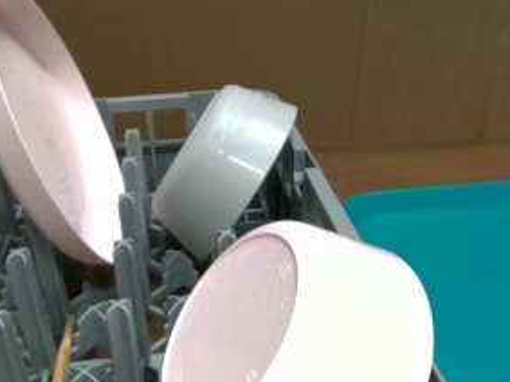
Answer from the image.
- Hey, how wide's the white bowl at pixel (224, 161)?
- 4.8 centimetres
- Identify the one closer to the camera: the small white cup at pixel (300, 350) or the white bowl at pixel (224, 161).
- the small white cup
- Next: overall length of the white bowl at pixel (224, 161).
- 10.0 centimetres
